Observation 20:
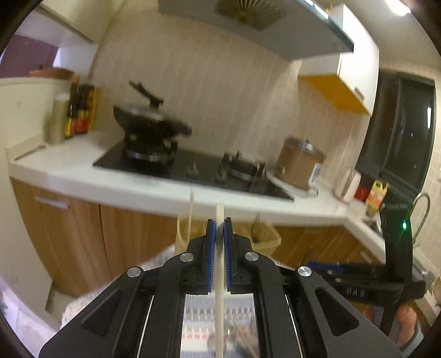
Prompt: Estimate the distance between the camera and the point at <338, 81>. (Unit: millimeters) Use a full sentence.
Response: The depth of the point at <338, 81> is 680 millimeters.

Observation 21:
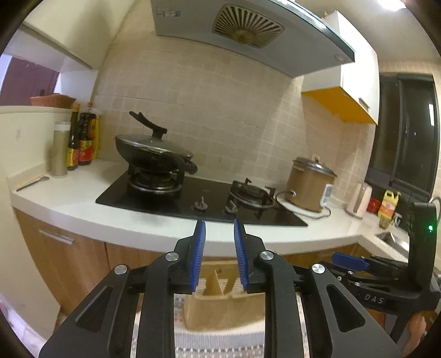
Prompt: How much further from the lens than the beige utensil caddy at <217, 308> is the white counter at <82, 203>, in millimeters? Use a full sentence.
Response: Relative to the beige utensil caddy at <217, 308>, the white counter at <82, 203> is further back by 135 millimeters.

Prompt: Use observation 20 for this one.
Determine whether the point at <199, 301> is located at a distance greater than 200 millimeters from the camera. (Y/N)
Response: Y

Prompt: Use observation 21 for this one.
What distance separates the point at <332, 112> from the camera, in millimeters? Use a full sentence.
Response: Relative to the camera, the point at <332, 112> sits at a depth of 1042 millimeters.

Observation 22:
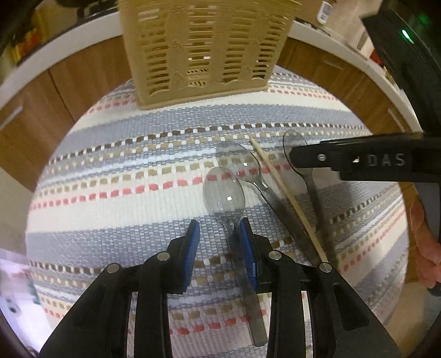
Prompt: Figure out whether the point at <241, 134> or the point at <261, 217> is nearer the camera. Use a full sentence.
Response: Comparing the point at <261, 217> and the point at <241, 134>, the smaller distance from the camera belongs to the point at <261, 217>.

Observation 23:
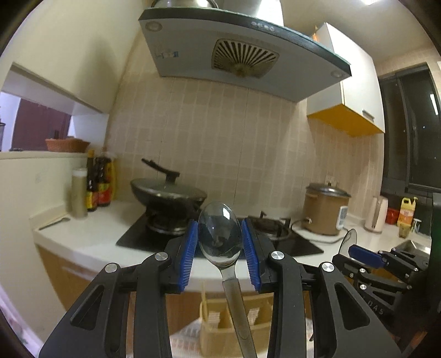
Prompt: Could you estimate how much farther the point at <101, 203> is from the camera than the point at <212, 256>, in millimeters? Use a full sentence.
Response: From the camera, the point at <101, 203> is more distant than the point at <212, 256> by 558 millimeters.

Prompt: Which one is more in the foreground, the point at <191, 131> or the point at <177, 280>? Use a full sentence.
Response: Checking the point at <191, 131> against the point at <177, 280>, the one with less depth is the point at <177, 280>.

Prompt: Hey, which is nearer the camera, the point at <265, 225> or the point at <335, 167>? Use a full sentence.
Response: Comparing how far the point at <265, 225> and the point at <335, 167> are from the camera, the nearer is the point at <265, 225>.

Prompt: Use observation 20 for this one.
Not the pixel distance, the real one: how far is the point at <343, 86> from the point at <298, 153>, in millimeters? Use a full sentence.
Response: The distance of the point at <343, 86> from the point at <298, 153> is about 557 millimeters.

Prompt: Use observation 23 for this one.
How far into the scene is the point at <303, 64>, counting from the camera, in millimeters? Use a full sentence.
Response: The photo places the point at <303, 64> at a depth of 557 millimeters.

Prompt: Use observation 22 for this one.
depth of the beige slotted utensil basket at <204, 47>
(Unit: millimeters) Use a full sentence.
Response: The estimated depth of the beige slotted utensil basket at <204, 47> from the camera is 127 millimeters.

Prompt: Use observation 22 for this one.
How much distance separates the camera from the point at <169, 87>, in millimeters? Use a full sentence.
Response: The point at <169, 87> sits 162 millimeters from the camera.

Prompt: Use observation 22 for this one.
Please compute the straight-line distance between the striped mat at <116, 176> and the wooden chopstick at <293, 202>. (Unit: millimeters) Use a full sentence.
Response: Measured in 3D, the distance from the striped mat at <116, 176> to the wooden chopstick at <293, 202> is 169 millimeters.

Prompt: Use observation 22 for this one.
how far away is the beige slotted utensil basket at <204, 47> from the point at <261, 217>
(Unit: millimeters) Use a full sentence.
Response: The distance separating the point at <261, 217> and the beige slotted utensil basket at <204, 47> is roughly 171 millimeters.

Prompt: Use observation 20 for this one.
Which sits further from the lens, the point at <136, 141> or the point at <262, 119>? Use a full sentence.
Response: Between the point at <262, 119> and the point at <136, 141>, the one lying at greater depth is the point at <262, 119>.

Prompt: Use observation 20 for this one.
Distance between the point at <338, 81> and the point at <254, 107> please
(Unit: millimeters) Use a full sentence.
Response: A string stretched from the point at <338, 81> to the point at <254, 107> would measure 569 millimeters.

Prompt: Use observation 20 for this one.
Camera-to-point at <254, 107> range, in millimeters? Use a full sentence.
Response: Seen from the camera, the point at <254, 107> lies at a depth of 954 millimeters.

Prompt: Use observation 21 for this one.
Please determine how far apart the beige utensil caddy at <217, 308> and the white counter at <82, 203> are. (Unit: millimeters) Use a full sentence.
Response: The segment joining the beige utensil caddy at <217, 308> and the white counter at <82, 203> has a length of 413 millimeters.

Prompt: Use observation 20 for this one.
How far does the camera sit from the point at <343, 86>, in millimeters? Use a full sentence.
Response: The point at <343, 86> is at a depth of 692 millimeters.

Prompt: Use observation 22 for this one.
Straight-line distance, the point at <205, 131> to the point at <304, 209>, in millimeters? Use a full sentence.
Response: Between the point at <205, 131> and the point at <304, 209>, the distance is 127 millimeters.

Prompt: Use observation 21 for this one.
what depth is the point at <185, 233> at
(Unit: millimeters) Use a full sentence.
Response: In camera coordinates, the point at <185, 233> has a depth of 380 millimeters.

